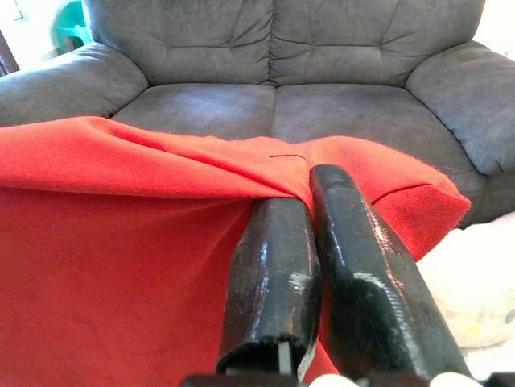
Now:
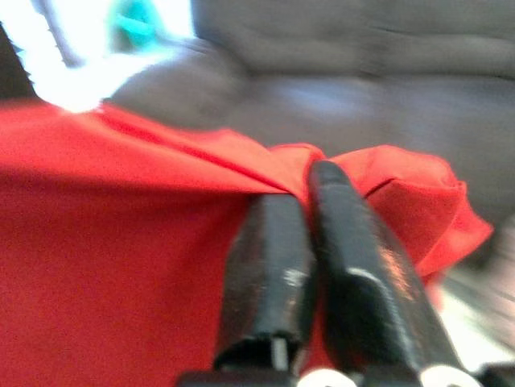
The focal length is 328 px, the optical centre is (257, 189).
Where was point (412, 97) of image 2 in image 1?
[297, 104]
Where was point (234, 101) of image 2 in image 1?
[126, 107]
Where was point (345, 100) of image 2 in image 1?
[230, 106]
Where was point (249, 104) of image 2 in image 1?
[139, 110]
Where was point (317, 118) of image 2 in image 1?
[196, 124]
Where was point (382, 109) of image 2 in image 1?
[263, 115]
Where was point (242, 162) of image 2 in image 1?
moved
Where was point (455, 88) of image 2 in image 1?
[340, 95]
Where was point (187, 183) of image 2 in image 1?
moved
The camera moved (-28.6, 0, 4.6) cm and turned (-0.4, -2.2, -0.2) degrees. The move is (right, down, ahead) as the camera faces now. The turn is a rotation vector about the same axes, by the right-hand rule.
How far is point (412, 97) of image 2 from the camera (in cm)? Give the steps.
Match in image 1: (297, 104)
Lens distortion: small
With the camera's turn undone = (297, 104) rotated by (0.4, 2.2, 0.2) degrees = (310, 101)
Shift in x = 310 - 412 = -102 px
Pixels from centre = 310 - 257 = 53 px
Depth = (focal length × move right - pixels from centre × move ahead) / shift = (328 × (-28.6) - 53 × 4.6) / (-102) = (-9380.8 - 243.8) / (-102) = -9624.6 / (-102) = 94.4 cm
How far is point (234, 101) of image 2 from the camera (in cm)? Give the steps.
Match in image 1: (126, 107)
Lens distortion: small
With the camera's turn undone = (126, 107) rotated by (0.4, 2.2, 0.2) degrees = (140, 105)
Shift in x = 140 - 234 = -94 px
Pixels from centre = 140 - 257 = -117 px
Depth = (focal length × move right - pixels from centre × move ahead) / shift = (328 × (-28.6) - (-117) × 4.6) / (-94) = (-9380.8 - (-538.2)) / (-94) = -8842.6 / (-94) = 94.1 cm
